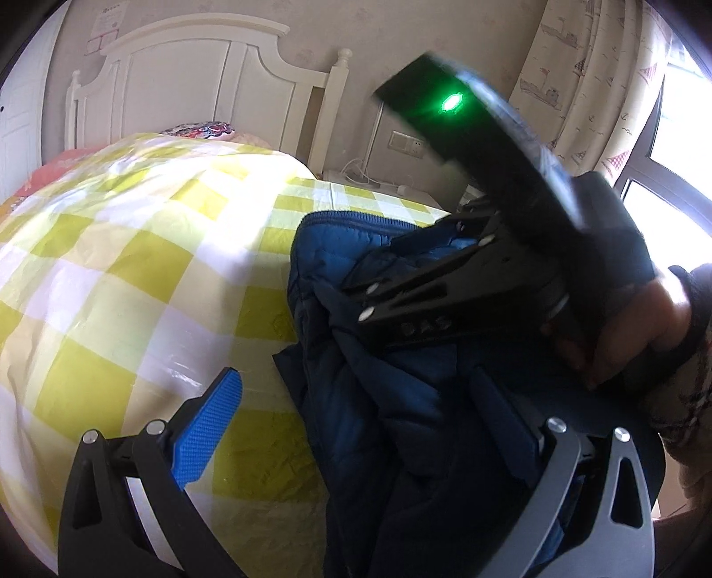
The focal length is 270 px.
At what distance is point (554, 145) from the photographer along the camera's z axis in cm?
66.2

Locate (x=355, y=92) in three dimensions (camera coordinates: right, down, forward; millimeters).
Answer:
(0, -830, 910)

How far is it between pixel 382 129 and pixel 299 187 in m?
0.837

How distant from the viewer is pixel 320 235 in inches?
7.76

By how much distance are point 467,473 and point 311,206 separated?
1.217 feet

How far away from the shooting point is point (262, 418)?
0.445 feet

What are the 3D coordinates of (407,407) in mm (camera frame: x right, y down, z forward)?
(19, 41, 94)

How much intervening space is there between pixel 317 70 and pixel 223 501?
1.241 m

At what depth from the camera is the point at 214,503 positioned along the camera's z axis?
9.0cm

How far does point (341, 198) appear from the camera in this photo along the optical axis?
0.435 meters

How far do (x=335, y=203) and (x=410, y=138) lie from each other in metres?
0.901

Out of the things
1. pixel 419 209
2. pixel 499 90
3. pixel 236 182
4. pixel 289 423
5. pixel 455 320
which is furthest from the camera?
pixel 499 90

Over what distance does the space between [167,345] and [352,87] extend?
1.167 metres

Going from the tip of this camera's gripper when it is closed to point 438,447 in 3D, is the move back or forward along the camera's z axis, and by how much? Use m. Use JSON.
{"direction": "back", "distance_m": 0.046}

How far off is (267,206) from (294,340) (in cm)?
21.2

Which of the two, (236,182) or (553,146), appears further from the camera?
(553,146)

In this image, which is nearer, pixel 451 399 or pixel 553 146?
pixel 451 399

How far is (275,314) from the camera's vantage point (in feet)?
0.648

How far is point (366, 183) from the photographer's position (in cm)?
107.3

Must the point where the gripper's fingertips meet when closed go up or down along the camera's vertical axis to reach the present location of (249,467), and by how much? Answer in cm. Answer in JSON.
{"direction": "down", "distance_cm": 5.4}

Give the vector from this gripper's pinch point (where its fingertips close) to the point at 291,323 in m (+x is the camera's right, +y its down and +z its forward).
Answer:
(-0.046, -0.014, 0.065)

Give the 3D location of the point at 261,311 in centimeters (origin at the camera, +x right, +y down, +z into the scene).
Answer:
(-6.9, 1.2, 19.5)

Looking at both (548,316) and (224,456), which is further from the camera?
(224,456)

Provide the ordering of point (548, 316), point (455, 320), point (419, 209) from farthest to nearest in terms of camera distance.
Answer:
point (419, 209) > point (455, 320) > point (548, 316)

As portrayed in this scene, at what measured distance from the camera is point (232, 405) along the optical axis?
9.8 centimetres

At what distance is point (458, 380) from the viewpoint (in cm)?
10.2

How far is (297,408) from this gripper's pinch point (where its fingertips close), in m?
0.046
